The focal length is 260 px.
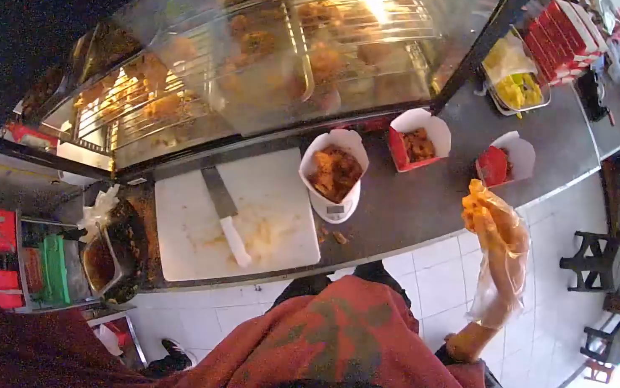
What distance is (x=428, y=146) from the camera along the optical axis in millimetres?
541

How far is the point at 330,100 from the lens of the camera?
532 mm

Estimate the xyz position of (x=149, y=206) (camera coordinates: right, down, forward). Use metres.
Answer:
(-0.475, 0.043, 0.657)

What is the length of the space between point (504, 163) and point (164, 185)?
2.991 feet

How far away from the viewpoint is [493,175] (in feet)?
1.72

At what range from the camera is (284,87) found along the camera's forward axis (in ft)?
1.67

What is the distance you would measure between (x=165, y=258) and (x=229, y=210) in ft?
0.83

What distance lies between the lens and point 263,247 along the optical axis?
0.60m

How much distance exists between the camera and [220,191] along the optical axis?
64.8 cm

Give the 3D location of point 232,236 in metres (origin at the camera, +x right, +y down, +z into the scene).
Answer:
(-0.186, 0.103, 0.602)

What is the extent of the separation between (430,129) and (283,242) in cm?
42.5

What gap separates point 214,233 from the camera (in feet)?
2.05

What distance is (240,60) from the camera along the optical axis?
474 mm

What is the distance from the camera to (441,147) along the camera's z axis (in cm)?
50.5

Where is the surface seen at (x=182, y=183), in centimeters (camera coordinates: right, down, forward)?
(-35.4, -2.7, 65.6)

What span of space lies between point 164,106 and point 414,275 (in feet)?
4.45
